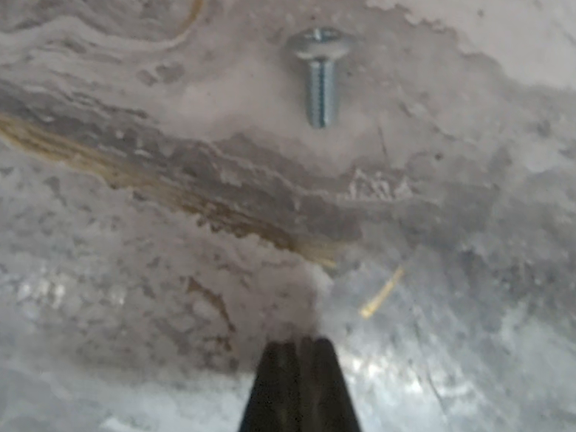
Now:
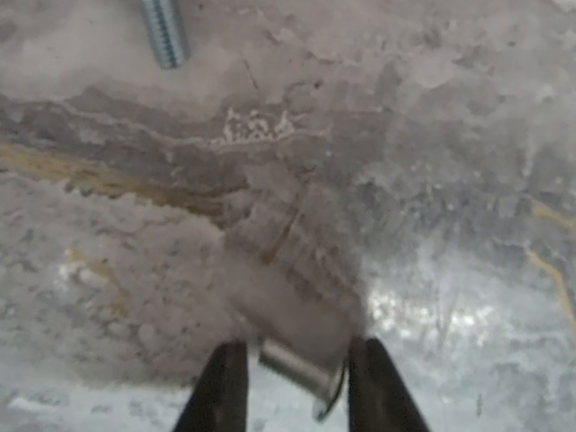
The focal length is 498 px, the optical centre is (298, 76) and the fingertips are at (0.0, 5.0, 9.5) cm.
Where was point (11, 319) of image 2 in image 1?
[121, 340]
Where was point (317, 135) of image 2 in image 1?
[430, 202]
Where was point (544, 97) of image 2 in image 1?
out of view
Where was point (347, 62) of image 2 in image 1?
[467, 140]
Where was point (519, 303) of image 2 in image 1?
out of view
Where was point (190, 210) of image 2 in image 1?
[306, 256]
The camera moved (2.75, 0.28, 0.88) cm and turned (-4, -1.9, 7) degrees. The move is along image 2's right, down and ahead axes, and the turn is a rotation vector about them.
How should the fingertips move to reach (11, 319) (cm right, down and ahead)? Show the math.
Match in image 1: (121, 340)
Lens distortion: small
Corrected for the turn = (121, 340) rotated by (4, 1.9, -7) degrees = (175, 312)
Parallax in x = 175 - 11 = 164 px
Pixels from centre = 175 - 298 = -123 px
Depth = (focal length * move right - pixels from centre * move ahead) / parallax = (498 * 2.75 - (-123) * 0.88) / 164 = (1369.5 - (-108.24)) / 164 = 1477.74 / 164 = 9.0 cm
Right of the camera ~ -5.2 cm
Down from the camera ~ 4.1 cm
From the fingertips = (right, down, depth) - fingertips = (-5.2, 4.1, 9.0) - (0.0, 5.0, 9.5) = (-5.2, -0.9, -0.5) cm
Between the fingers? no
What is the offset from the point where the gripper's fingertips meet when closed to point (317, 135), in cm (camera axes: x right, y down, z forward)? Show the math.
Match in image 1: (430, 202)
Lens distortion: small
Corrected for the turn = (430, 202) rotated by (4, 1.9, -7) degrees = (458, 149)
Parallax in x = 458 - 317 = 141 px
Pixels from centre = 458 - 298 = 160 px
Depth = (focal length * move right - pixels from centre * move ahead) / parallax = (498 * 2.75 - 160 * 0.88) / 141 = (1369.5 - 140.8) / 141 = 1228.7 / 141 = 8.7 cm
Right of the camera = (x - centre x) * depth / focal length = (317 - 298) * 8.7 / 498 = 0.3 cm
Down from the camera = (y - centre y) * depth / focal length = (135 - 76) * 8.7 / 498 = 1.0 cm
From the fingertips = (right, down, depth) - fingertips = (0.3, 1.0, 8.7) - (0.0, 5.0, 9.5) = (0.3, -4.0, -0.8) cm
Between the fingers? no
